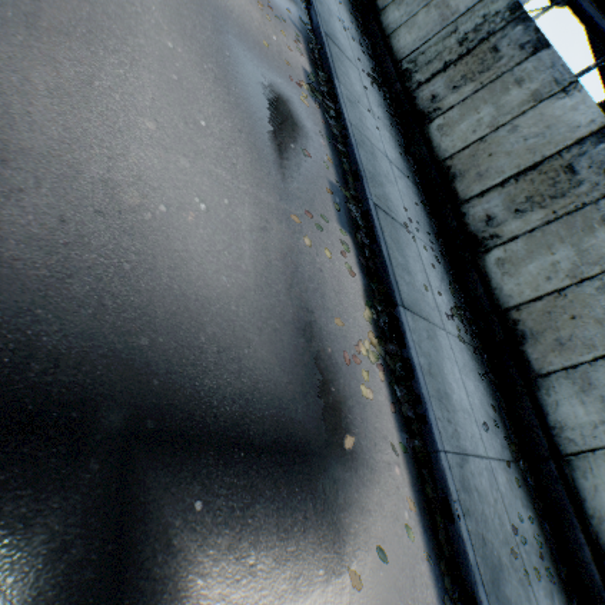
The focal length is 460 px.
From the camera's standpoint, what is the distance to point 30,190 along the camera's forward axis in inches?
108

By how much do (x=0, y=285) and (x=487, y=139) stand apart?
9469mm

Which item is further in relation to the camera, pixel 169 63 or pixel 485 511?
pixel 485 511

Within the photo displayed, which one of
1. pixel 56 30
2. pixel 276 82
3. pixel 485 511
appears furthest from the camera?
pixel 276 82

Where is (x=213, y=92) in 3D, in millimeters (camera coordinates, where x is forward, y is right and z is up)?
(4999, -1027, 2427)

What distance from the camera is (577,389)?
731 centimetres

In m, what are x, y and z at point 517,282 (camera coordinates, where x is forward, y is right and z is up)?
(8.28, 3.78, 0.40)

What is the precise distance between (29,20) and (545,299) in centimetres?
802

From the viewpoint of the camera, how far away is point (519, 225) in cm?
850

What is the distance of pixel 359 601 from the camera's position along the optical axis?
3693 millimetres

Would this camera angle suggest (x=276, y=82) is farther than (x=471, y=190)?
No

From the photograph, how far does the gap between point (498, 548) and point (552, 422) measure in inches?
105

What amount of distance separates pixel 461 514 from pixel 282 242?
343cm

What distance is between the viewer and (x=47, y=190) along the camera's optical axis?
9.30ft

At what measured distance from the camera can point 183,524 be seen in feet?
9.07

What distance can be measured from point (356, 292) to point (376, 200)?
218 centimetres

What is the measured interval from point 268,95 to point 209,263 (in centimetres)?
351

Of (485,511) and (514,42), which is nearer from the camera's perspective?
(485,511)

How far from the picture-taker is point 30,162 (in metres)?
2.81

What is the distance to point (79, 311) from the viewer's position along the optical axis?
107 inches

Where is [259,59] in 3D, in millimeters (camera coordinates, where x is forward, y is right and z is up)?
(6442, -648, 3627)

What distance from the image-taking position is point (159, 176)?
373 centimetres

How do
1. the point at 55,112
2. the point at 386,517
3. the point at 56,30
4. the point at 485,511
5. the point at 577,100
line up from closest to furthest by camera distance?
the point at 55,112 < the point at 56,30 < the point at 386,517 < the point at 485,511 < the point at 577,100
